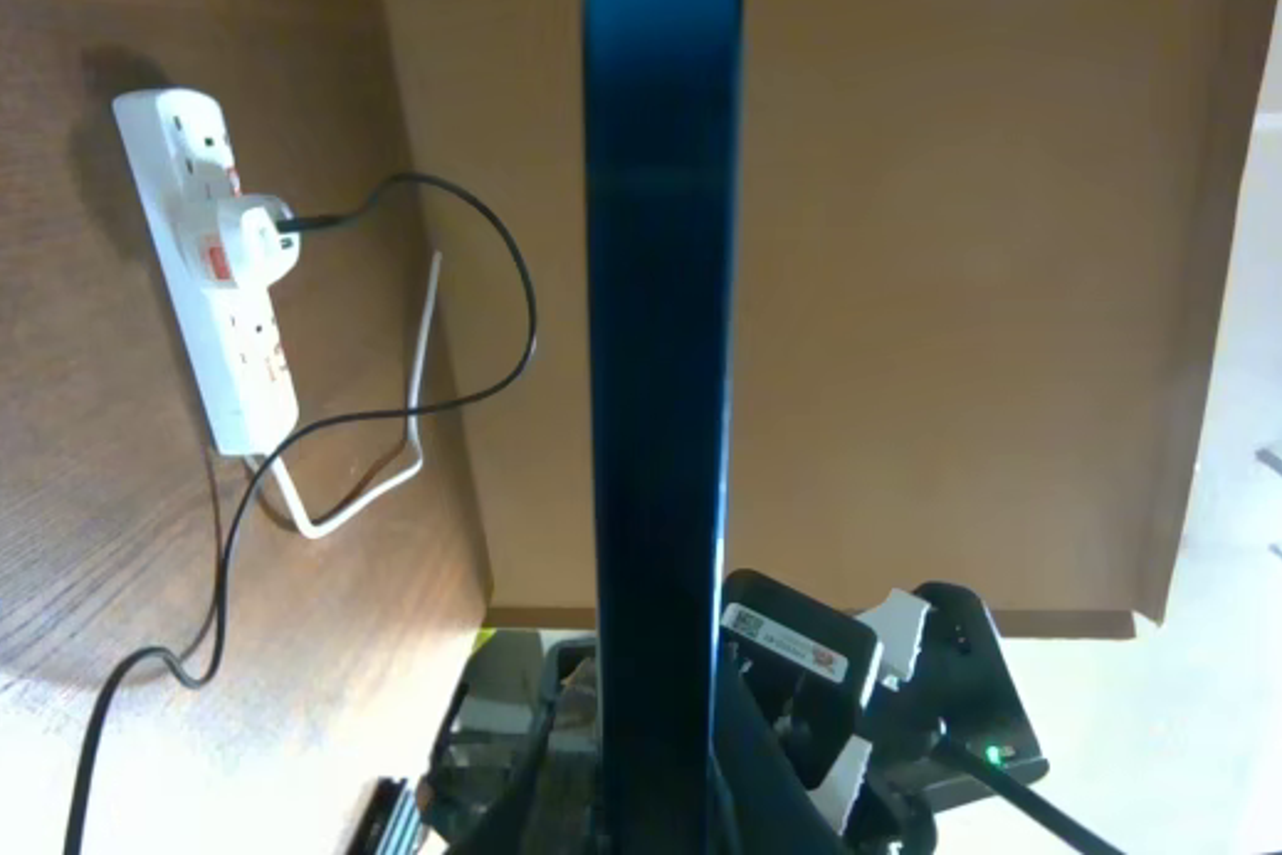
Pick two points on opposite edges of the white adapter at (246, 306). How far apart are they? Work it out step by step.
Actual span ≈ 20.4 cm
Edge pixels: (181, 90), (285, 433)
Apparent span = √((285 − 181)² + (433 − 90)²) = 358 px
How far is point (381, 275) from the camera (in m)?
0.722
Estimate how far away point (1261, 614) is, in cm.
272.2
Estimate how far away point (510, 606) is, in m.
1.037
